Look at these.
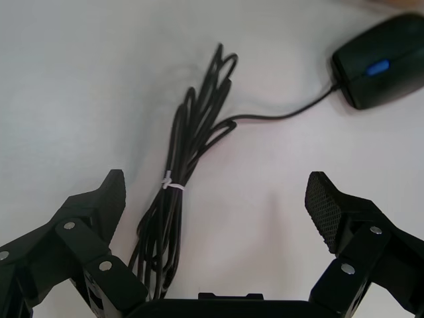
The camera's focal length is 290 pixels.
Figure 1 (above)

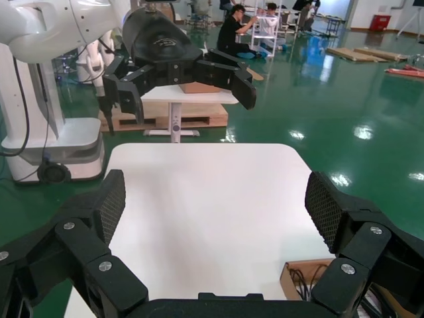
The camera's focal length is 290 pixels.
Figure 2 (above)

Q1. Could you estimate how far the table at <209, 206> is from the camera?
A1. 26.2 inches

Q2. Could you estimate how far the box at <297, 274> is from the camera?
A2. 18.9 inches

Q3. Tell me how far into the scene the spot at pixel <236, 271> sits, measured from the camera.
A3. 20.6 inches

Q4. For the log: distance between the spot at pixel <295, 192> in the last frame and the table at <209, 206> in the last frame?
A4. 8.4 inches

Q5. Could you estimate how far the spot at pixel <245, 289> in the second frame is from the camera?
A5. 19.4 inches

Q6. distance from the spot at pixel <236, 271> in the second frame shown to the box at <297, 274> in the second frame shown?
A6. 4.2 inches

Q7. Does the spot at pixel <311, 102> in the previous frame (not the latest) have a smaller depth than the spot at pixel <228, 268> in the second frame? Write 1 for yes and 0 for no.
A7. 1

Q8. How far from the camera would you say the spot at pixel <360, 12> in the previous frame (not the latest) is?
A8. 9.6 inches

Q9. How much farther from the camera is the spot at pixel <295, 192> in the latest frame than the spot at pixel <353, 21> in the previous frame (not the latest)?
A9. 18.5 inches

